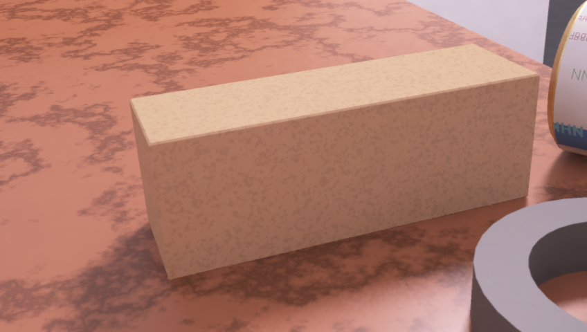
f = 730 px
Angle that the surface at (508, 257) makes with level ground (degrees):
0
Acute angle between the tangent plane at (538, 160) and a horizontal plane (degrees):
0
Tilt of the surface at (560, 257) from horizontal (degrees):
90
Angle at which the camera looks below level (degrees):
26
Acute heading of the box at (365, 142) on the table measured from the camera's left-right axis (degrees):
19
